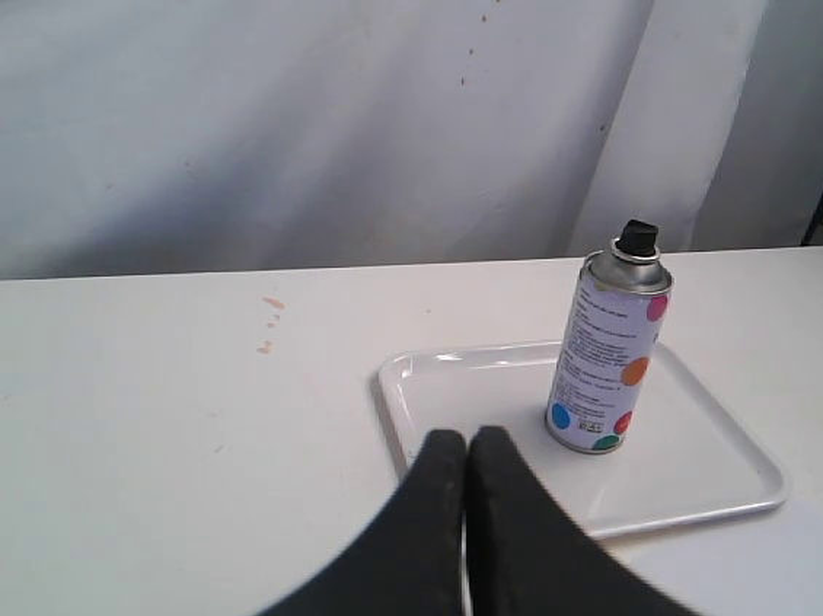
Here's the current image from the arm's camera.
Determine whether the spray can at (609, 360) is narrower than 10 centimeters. Yep.
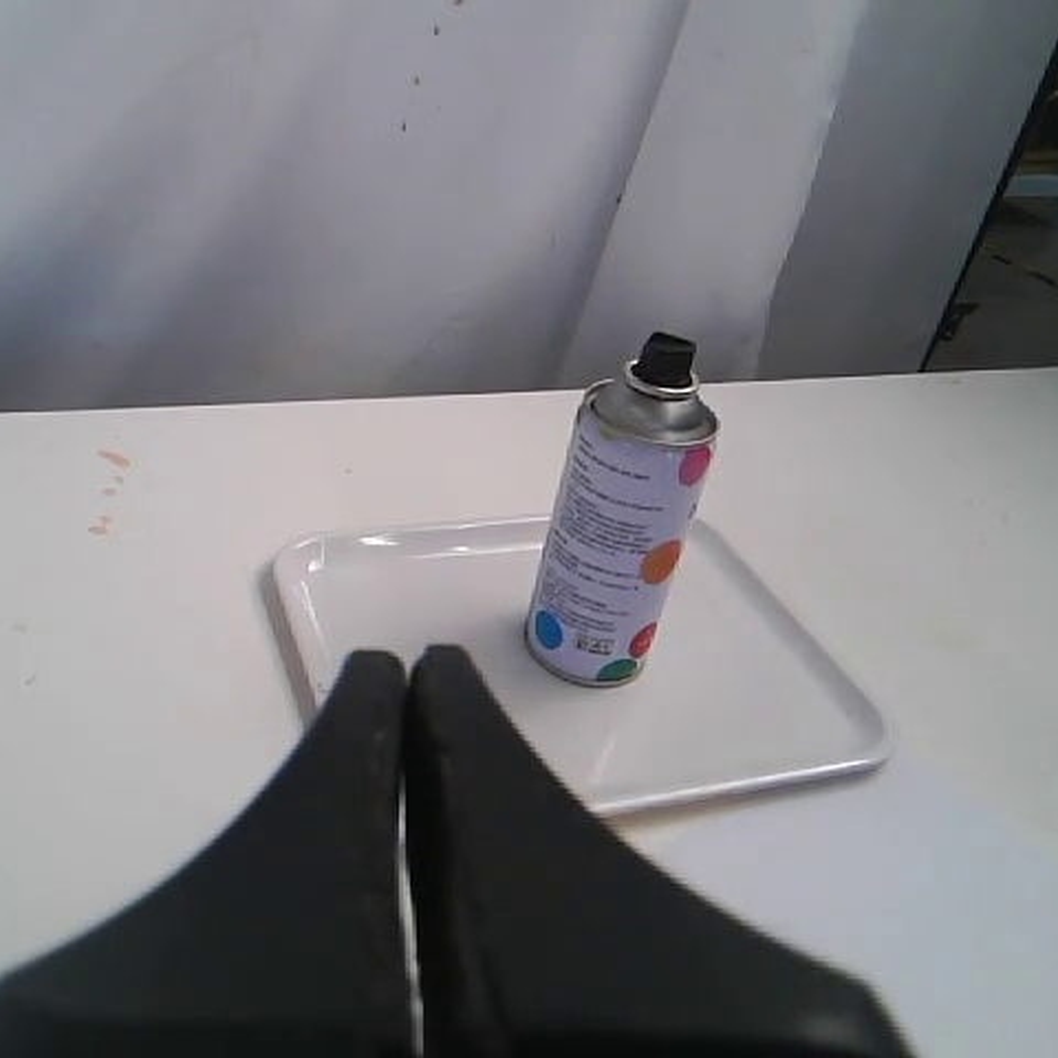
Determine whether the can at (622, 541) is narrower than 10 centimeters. Yep.
